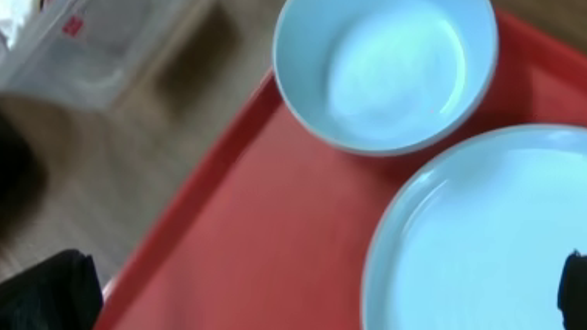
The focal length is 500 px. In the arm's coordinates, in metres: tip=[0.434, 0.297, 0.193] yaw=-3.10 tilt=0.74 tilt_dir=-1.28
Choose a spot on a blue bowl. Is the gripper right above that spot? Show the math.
Blue bowl: pixel (387, 37)
Spot straight below the gripper: (409, 254)
Error right in the picture ~ -0.008 m
Error up in the picture ~ 0.128 m
Picture right, in the arm's axes = (cos(yaw), sin(yaw)) = (cos(-3.10), sin(-3.10)) = (-0.999, -0.042)
Picture up, in the arm's axes = (-sin(yaw), cos(yaw)) = (0.042, -0.999)
Move = error right * picture right + error up * picture up = -0.008 * (-0.999, -0.042) + 0.128 * (0.042, -0.999) = (0.013, -0.128) m
New position = tip + move = (0.434, 0.297) + (0.013, -0.128) = (0.447, 0.169) m
Length of the move = sqrt(0.013**2 + (-0.128)**2) = 0.129 m
Lined up (within 0.02 m)? 0.129 >= 0.02, so no
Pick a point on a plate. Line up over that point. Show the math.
Plate: pixel (539, 192)
Spot straight below the gripper: (409, 254)
Error right in the picture ~ 0.070 m
Error up in the picture ~ 0.031 m
Picture right, in the arm's axes = (cos(yaw), sin(yaw)) = (cos(-3.10), sin(-3.10)) = (-0.999, -0.042)
Picture up, in the arm's axes = (-sin(yaw), cos(yaw)) = (0.042, -0.999)
Move = error right * picture right + error up * picture up = 0.070 * (-0.999, -0.042) + 0.031 * (0.042, -0.999) = (-0.069, -0.034) m
New position = tip + move = (0.434, 0.297) + (-0.069, -0.034) = (0.365, 0.263) m
Length of the move = sqrt((-0.069)**2 + (-0.034)**2) = 0.077 m
Lined up before moving (within 0.02 m)? 0.077 >= 0.02, so no
